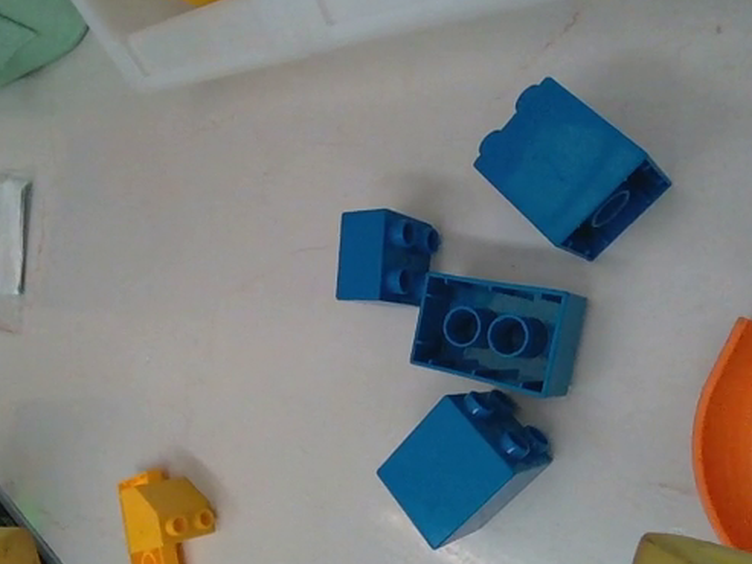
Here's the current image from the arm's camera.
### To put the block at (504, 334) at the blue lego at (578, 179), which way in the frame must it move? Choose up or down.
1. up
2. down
1

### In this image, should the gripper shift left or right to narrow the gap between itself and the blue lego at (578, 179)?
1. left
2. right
2

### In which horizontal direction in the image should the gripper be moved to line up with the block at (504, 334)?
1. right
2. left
1

